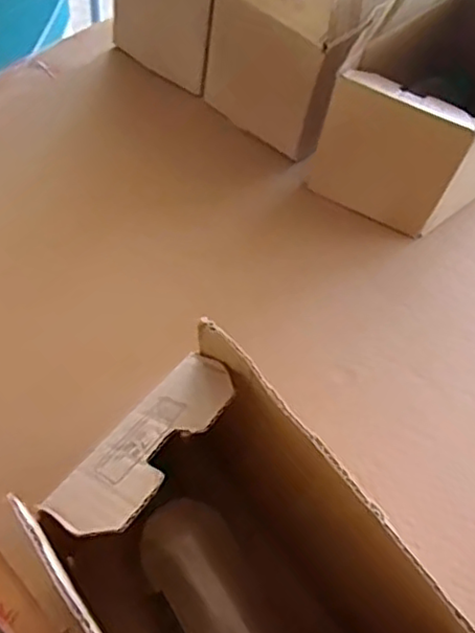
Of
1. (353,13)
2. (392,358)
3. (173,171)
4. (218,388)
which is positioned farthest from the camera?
(173,171)

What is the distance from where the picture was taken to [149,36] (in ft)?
2.37

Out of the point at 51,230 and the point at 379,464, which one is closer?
the point at 379,464

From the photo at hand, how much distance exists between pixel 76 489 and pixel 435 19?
556mm

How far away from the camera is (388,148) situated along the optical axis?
61.4cm

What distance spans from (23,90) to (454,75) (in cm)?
46.8

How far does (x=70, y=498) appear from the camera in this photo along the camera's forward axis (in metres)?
0.36

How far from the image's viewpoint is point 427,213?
64.7 centimetres

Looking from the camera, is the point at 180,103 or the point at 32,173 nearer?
the point at 32,173

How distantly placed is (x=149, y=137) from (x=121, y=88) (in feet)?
0.26

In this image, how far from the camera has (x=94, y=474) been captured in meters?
0.37

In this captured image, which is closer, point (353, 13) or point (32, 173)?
point (353, 13)

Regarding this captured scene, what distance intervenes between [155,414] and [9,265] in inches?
12.18

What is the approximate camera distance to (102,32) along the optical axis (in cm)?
74.8

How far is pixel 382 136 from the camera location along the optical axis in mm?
607

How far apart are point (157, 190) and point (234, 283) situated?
12.7 cm

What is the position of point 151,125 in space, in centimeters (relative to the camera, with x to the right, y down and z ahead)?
(-9.5, -21.1, 70.9)

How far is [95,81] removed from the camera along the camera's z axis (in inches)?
28.59

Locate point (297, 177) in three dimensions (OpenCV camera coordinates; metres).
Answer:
(0.065, -0.150, 0.700)

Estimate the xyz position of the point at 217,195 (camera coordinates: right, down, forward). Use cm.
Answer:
(-2.1, -12.7, 68.3)

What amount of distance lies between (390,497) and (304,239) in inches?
10.28

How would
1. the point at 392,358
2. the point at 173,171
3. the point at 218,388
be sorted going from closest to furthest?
the point at 218,388 < the point at 392,358 < the point at 173,171

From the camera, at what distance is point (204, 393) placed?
14.67 inches
